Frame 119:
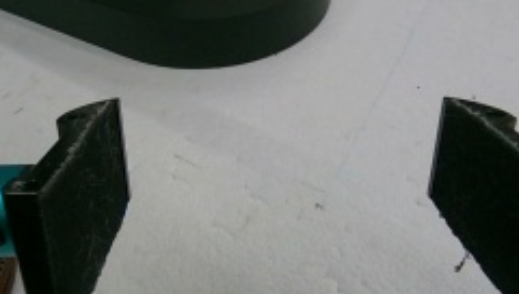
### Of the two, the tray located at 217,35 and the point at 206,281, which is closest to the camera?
Should be the point at 206,281.

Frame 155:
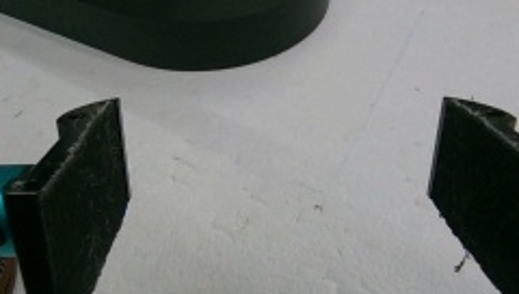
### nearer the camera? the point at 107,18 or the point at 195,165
The closer one is the point at 195,165.

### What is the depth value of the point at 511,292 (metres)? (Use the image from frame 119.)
About 0.09 m from the camera.

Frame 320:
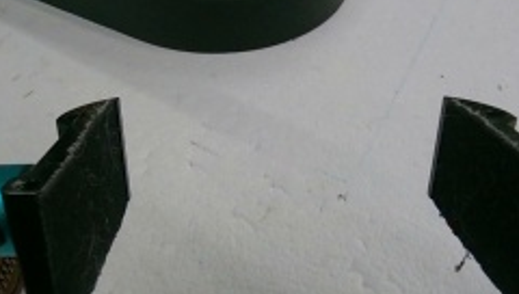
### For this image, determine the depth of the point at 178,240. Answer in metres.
Looks like 0.16 m.

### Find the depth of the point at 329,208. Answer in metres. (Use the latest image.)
0.17 m or so.

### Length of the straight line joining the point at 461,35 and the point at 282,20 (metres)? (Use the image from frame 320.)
They're about 0.09 m apart.

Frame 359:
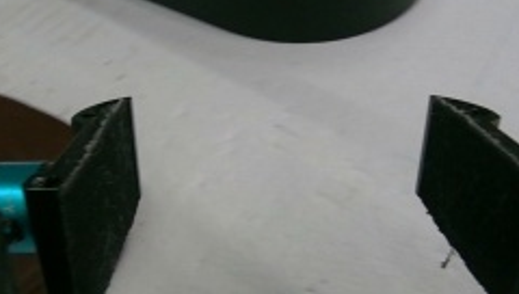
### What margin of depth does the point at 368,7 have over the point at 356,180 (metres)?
The point at 368,7 is 0.05 m farther back.

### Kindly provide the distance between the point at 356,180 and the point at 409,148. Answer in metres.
~0.03 m

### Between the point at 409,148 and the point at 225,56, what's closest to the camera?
The point at 409,148, I think.

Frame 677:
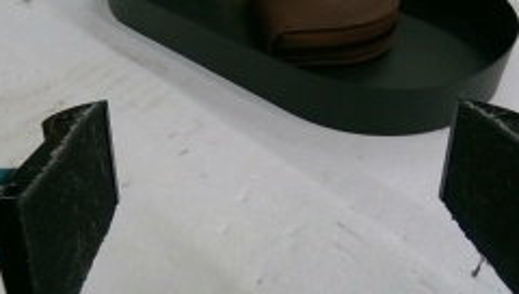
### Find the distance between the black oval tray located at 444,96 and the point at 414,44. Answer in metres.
I get 0.08 m.

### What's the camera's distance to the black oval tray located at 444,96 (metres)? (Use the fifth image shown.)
Somewhere near 0.23 m.

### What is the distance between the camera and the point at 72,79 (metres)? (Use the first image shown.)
Looks like 0.24 m.

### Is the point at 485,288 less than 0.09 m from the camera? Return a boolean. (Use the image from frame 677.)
false

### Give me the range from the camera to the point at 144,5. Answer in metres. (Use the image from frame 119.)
Its depth is about 0.28 m.

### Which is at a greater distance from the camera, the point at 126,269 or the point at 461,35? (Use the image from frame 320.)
The point at 461,35, I'd say.

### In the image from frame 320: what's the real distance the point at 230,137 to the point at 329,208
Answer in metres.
Straight line: 0.05 m.

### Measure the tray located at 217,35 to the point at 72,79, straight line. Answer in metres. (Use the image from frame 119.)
Straight line: 0.08 m.

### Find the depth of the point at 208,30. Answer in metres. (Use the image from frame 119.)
I'd say 0.22 m.

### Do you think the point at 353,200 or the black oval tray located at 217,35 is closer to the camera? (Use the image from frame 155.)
The point at 353,200 is nearer.

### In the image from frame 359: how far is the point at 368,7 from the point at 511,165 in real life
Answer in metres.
My estimate is 0.17 m.

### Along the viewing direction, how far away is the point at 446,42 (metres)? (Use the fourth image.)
Looks like 0.24 m.

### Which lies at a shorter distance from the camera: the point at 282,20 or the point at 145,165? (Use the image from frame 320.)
The nearer one is the point at 145,165.

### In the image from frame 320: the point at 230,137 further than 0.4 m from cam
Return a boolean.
false

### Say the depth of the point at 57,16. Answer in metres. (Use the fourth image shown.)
0.27 m, roughly.

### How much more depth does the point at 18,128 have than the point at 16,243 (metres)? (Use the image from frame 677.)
0.18 m.

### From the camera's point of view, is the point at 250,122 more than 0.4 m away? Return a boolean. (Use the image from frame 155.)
false

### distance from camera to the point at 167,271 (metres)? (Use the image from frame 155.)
Somewhere near 0.17 m.

